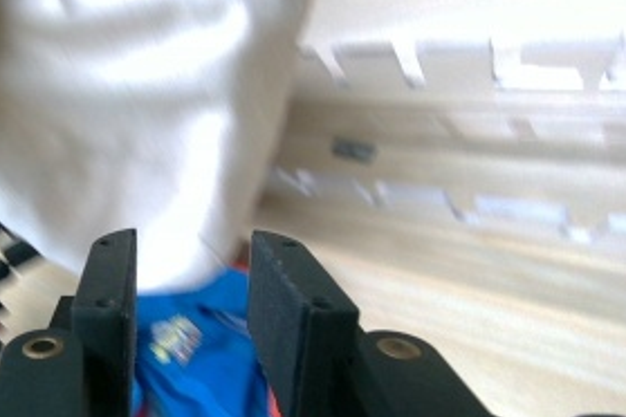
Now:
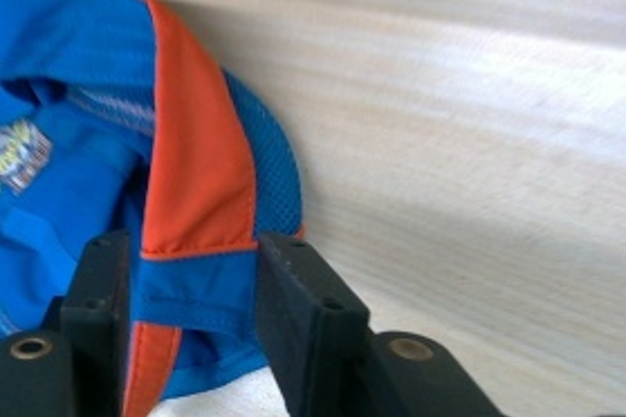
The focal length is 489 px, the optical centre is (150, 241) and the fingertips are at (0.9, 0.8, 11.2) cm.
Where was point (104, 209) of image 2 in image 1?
[243, 384]
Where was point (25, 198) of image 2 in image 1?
[190, 369]
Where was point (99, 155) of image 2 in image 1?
[240, 352]
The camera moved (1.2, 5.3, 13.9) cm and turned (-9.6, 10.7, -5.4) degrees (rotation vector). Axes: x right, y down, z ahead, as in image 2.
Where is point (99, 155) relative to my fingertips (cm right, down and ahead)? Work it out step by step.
Match in image 1: (240, 352)
Lens distortion: small
Corrected for the turn = (240, 352) rotated by (9.6, -10.7, 5.4) degrees = (140, 271)
Disparity in y = 271 - 155 = 116 px
Pixels from centre = 271 - 241 = 30 px
Depth = (focal length * move down - pixels from centre * move ahead) / disparity = (489 * 5.3 - 30 * 13.9) / 116 = (2591.7 - 417) / 116 = 2174.7 / 116 = 18.7 cm
Right of the camera = (x - centre x) * depth / focal length = (99 - 150) * 18.7 / 489 = -2.0 cm
Down from the camera = (y - centre y) * depth / focal length = (155 - 241) * 18.7 / 489 = -3.3 cm
Offset = (right, down, depth) - fingertips = (-2.0, -3.3, 18.7) - (0.9, 0.8, 11.2) = (-2.9, -4.1, 7.5) cm
Between the fingers? no
